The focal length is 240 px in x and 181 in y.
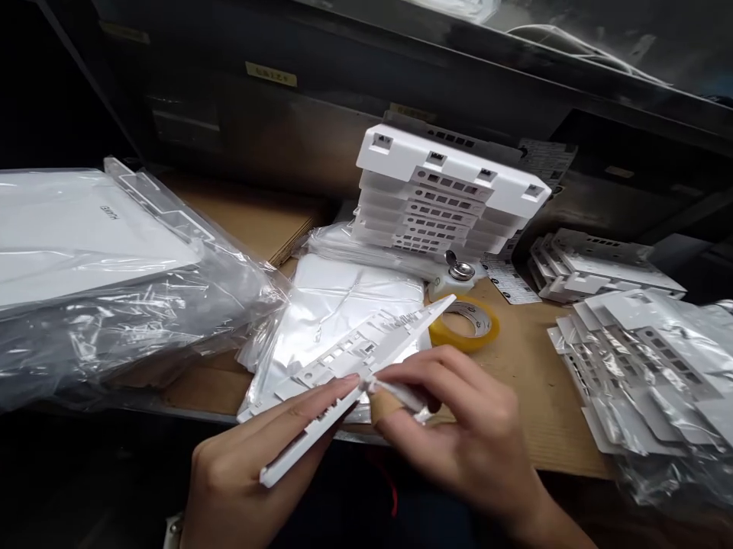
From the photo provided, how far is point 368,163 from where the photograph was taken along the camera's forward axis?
0.886 ft

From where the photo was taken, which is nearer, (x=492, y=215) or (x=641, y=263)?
(x=492, y=215)

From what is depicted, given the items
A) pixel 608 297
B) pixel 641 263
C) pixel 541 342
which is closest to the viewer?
pixel 608 297

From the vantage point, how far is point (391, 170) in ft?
0.889

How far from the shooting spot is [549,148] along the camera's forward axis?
13.81 inches

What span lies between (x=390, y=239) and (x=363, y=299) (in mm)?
140

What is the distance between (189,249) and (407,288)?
0.973 feet

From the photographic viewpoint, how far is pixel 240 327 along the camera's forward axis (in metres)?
0.312

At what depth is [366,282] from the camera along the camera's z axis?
0.416 metres

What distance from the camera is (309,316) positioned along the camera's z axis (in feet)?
1.180

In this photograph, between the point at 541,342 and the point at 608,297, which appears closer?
the point at 608,297

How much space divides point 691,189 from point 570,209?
0.607 ft

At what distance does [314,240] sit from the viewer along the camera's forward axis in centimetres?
44.8

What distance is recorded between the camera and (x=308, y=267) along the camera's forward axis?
1.437 ft

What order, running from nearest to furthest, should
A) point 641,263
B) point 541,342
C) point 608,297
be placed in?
point 608,297 → point 541,342 → point 641,263

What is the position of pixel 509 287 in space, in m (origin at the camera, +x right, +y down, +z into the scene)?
(0.318, 0.036, 0.486)

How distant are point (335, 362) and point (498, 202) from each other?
32.9 centimetres

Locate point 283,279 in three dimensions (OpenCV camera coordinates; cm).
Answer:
(-13.3, 1.2, 41.8)

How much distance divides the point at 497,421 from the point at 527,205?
0.959 ft

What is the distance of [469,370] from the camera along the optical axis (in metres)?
0.145

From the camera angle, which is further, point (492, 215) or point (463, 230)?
point (463, 230)

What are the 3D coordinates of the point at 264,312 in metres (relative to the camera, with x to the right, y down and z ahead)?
(-0.120, 0.061, 0.312)

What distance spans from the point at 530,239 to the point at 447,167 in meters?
0.433
